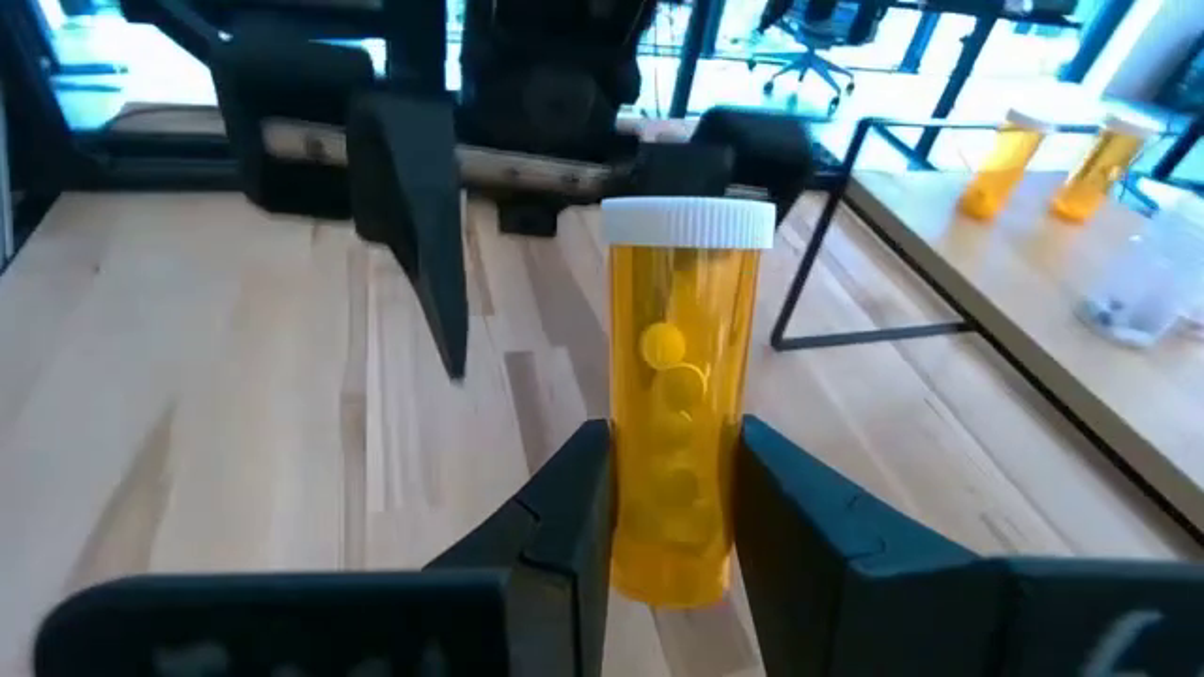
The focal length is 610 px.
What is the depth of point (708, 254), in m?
0.089
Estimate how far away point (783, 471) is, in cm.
8.1
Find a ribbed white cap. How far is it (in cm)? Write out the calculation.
Pixel: (646, 222)
Edge pixels: (602, 220), (773, 224)
Apparent span = sqrt((773 - 602)^2 + (224 - 220)^2) = 171 px
True span: about 2.6 cm
Distance from the camera = focal length * true span / apparent span = 610 * 2.6 / 171 = 9.3 cm
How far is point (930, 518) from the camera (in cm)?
36.8
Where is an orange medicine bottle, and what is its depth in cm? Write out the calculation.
Pixel: (687, 241)
Edge pixels: (688, 198), (688, 606)
Apparent span = 606 - 198 = 408 px
True span: about 6.3 cm
Distance from the camera = focal length * true span / apparent span = 610 * 6.3 / 408 = 9.4 cm
